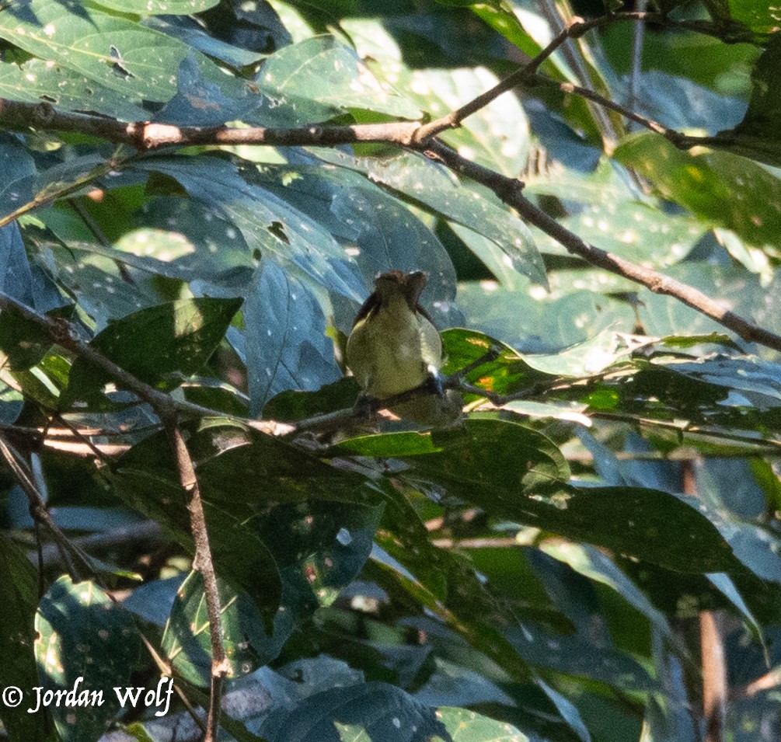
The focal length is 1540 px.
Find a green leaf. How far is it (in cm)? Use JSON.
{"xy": [549, 492], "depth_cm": 78.7}
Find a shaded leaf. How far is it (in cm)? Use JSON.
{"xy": [158, 335], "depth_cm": 76.0}
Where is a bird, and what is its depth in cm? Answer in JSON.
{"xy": [402, 350], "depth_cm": 80.5}
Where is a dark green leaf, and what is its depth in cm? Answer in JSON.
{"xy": [452, 204], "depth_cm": 91.2}
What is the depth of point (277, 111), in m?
0.886
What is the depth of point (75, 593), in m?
0.741
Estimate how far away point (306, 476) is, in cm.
76.2
